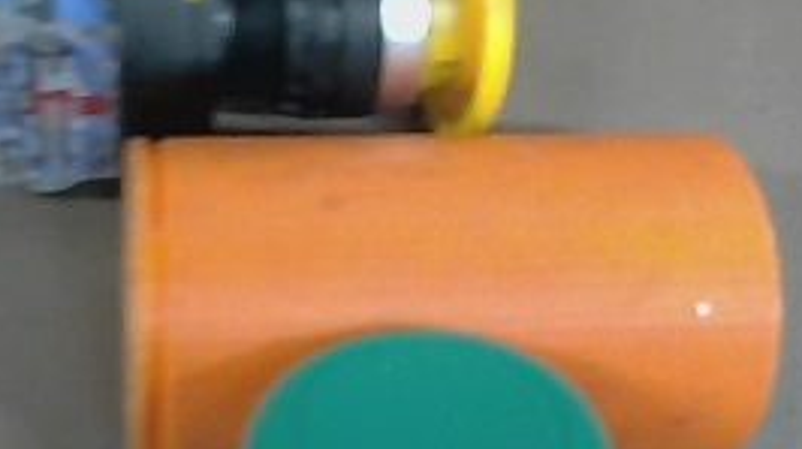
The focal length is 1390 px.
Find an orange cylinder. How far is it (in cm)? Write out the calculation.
Pixel: (604, 254)
Edges: (123, 314), (777, 294)
Apparent size = sqrt((777 - 123)^2 + (314 - 294)^2) = 654 px
Real size: about 8.3 cm
Distance from the camera = focal length * real size / apparent size = 1390 * 8.3 / 654 = 17.6 cm
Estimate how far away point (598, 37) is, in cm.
22.6
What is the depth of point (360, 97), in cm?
19.2
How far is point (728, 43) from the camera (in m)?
0.229
